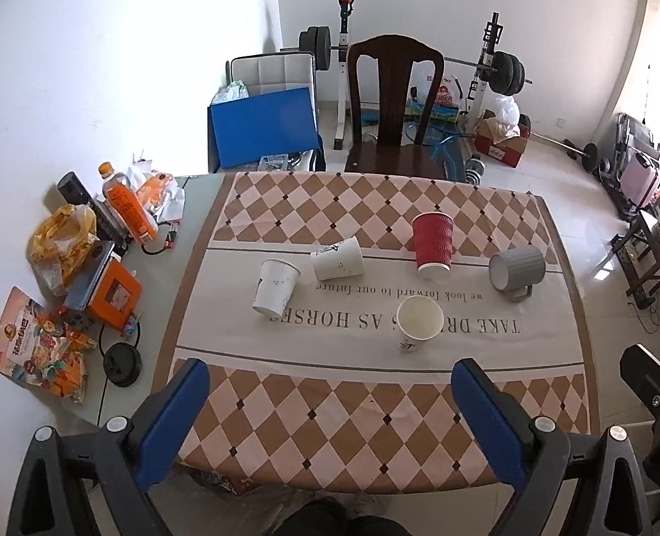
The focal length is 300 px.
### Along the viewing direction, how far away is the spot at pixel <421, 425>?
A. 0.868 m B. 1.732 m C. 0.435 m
C.

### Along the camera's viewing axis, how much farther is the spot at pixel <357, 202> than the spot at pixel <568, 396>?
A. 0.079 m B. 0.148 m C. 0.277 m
C.

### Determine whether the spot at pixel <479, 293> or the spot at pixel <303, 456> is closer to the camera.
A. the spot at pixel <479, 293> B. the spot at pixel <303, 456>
B.

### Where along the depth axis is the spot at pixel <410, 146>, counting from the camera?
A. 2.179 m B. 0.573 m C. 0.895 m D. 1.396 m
D.

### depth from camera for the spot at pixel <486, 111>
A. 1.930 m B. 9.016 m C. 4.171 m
A.

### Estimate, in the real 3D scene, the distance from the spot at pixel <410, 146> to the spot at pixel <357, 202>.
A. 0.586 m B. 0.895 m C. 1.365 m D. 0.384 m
B.

